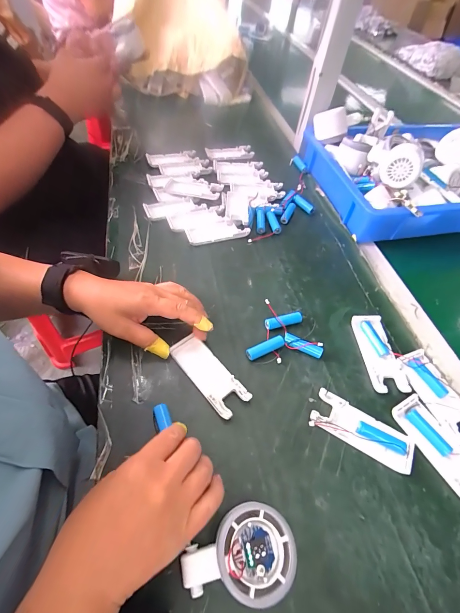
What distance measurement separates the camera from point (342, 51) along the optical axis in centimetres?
91.7

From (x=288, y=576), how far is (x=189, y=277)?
1.099 feet

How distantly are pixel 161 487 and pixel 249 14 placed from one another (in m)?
2.23

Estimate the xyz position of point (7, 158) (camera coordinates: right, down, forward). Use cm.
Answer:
(-36.6, -24.3, 46.9)

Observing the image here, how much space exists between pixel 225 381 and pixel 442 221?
17.95 inches

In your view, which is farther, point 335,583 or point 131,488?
point 335,583

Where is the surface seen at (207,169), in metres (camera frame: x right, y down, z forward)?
(-0.045, -0.279, 0.584)

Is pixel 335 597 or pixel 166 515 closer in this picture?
pixel 166 515

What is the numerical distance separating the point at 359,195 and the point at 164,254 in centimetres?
32.3

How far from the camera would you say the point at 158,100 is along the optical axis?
809 millimetres

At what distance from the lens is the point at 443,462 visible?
0.30m

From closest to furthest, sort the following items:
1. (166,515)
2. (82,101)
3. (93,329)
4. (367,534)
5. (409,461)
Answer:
(166,515)
(367,534)
(409,461)
(82,101)
(93,329)

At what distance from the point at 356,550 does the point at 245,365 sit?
0.648ft

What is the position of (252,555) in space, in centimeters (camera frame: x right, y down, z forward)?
(1.7, 18.3, 21.3)

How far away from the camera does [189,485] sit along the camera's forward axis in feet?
0.76

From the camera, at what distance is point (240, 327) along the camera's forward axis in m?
0.38

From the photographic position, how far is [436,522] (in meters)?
0.28

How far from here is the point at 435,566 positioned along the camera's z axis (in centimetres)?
25.7

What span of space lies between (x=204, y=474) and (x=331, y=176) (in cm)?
50.5

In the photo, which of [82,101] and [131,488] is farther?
[82,101]

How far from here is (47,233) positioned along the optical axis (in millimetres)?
513

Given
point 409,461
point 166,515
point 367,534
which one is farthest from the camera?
point 409,461

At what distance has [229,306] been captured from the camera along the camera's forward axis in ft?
1.31
